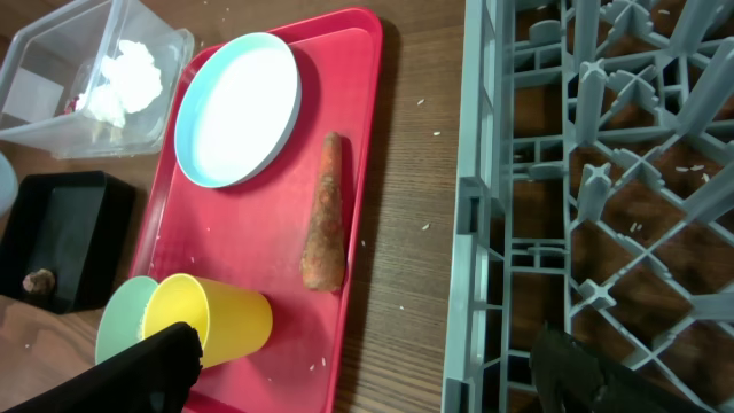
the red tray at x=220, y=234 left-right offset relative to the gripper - left: 15.5 cm
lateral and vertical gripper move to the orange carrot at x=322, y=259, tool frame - left: 3.3 cm, then down: 8.8 cm
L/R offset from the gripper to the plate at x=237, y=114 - left: 14.9 cm
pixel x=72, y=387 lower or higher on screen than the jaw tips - lower
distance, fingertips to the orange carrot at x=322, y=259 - 20.0 cm
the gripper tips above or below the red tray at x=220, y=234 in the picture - below
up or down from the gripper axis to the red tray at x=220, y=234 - down
